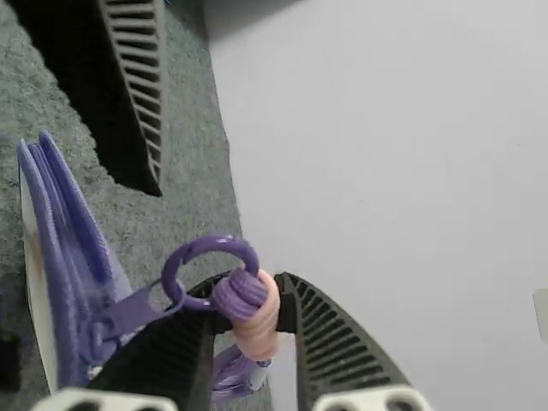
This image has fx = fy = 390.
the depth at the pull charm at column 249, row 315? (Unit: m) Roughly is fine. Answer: 0.10 m.
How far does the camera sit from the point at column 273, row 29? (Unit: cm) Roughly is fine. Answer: 50 cm.
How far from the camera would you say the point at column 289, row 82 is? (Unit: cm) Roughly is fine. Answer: 50 cm.
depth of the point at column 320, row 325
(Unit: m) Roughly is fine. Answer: 0.10 m.
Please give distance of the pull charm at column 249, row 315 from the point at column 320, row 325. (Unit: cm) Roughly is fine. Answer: 2 cm.
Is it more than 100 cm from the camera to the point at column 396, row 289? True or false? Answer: False.
